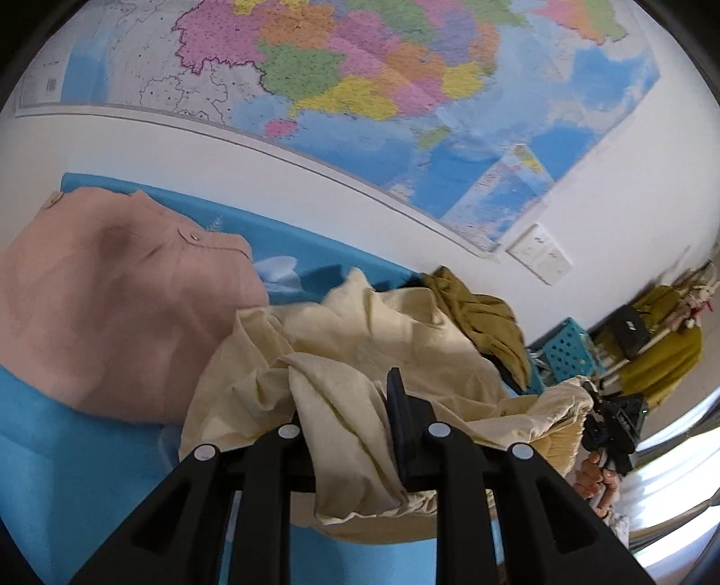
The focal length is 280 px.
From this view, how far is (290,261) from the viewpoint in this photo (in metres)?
0.39

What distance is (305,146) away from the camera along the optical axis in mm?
276

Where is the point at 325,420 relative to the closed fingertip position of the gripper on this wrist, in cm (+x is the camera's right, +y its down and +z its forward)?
(-1.1, 0.2, -4.5)

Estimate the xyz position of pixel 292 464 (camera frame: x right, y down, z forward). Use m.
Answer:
(-0.020, 0.046, 0.071)

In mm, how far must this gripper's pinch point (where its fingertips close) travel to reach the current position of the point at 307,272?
304

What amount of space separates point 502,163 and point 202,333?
41.9cm

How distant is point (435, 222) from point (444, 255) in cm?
8.0

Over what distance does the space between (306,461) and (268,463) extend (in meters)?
0.01

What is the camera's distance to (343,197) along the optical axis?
0.34 metres

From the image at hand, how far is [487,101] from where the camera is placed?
0.763 feet

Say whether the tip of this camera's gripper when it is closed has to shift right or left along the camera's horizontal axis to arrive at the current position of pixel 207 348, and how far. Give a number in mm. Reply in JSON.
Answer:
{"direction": "left", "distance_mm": 137}

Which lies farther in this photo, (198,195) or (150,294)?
(198,195)

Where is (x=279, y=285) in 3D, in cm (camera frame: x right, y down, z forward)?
(-11.7, -3.4, 38.8)

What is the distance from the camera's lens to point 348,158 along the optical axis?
0.30m

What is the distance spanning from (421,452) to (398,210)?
1.154 feet

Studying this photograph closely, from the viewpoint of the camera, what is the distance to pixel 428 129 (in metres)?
0.27

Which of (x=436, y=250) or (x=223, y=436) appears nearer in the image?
(x=223, y=436)

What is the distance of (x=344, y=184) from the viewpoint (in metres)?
0.33

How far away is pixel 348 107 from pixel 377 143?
0.06m

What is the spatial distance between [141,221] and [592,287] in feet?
3.35

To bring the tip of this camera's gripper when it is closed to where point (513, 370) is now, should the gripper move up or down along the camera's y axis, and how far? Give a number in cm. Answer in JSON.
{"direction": "down", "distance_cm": 9.0}

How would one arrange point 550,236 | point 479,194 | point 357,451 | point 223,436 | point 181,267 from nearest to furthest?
point 357,451
point 223,436
point 181,267
point 479,194
point 550,236

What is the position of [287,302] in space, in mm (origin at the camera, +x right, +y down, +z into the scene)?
(-99, -10, 367)

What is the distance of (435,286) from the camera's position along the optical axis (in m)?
0.45

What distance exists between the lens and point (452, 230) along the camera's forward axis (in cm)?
41.2

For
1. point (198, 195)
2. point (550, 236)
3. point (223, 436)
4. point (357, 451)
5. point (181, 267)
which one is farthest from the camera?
point (550, 236)

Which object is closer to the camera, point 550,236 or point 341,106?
point 341,106
